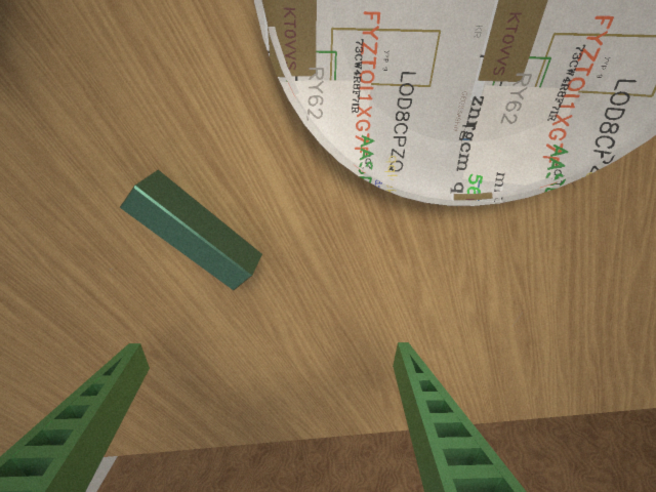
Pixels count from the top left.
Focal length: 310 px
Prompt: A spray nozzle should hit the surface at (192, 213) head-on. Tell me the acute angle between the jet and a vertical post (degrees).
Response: 90°

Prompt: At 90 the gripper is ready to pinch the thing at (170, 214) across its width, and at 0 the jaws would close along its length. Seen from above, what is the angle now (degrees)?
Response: 43°

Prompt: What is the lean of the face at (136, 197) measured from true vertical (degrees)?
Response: 89°

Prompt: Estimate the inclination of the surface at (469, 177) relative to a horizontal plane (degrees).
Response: 21°

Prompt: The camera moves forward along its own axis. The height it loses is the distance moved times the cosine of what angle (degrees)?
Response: 35°

